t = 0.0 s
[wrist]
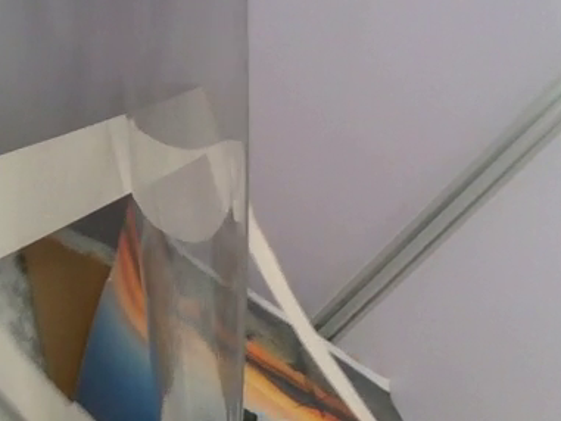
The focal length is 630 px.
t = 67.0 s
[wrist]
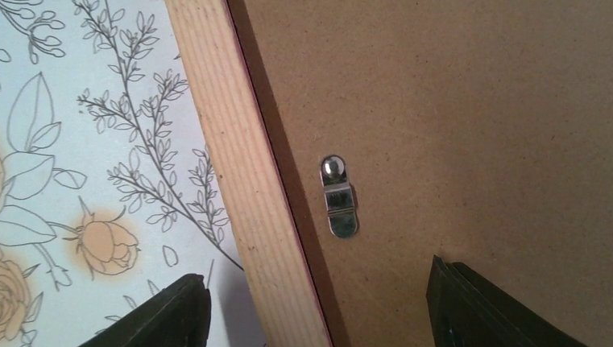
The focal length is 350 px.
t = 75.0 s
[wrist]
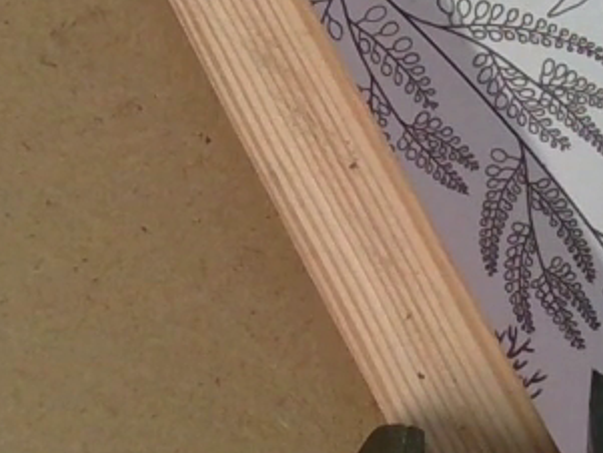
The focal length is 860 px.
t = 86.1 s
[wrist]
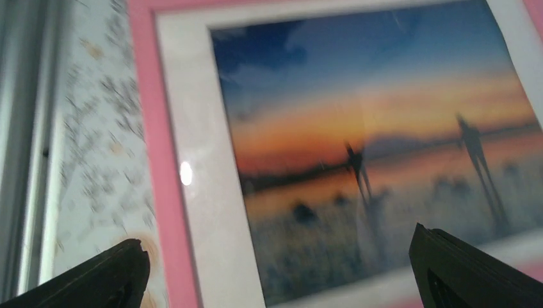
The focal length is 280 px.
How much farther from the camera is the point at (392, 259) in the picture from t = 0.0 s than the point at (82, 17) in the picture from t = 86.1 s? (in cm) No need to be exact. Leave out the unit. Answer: 47
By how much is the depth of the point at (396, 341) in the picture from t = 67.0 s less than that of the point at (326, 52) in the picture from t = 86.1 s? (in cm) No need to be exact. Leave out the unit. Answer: 17
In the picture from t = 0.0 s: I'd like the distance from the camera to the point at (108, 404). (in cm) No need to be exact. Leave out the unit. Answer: 32
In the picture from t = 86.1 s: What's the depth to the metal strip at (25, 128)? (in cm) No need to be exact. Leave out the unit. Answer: 24
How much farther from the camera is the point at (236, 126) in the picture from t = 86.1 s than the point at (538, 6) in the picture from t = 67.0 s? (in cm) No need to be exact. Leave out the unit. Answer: 14
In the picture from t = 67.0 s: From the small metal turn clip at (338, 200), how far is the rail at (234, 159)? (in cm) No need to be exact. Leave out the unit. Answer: 3
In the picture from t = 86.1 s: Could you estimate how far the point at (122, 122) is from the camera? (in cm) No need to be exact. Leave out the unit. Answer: 25
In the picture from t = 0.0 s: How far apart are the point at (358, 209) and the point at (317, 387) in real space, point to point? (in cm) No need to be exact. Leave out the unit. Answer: 20
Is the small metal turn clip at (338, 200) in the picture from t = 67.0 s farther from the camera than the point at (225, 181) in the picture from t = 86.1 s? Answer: no
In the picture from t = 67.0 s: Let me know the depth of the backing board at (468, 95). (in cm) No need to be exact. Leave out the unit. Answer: 11
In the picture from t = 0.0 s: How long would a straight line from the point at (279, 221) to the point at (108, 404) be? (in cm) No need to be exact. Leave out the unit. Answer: 34
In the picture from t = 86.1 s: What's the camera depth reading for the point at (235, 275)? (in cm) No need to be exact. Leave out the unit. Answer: 22
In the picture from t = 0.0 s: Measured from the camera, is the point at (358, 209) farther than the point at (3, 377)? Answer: yes
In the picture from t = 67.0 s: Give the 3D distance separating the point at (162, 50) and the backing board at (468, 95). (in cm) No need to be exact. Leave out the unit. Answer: 10
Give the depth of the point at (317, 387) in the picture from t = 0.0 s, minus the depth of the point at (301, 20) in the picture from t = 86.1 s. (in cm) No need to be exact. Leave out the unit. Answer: 27
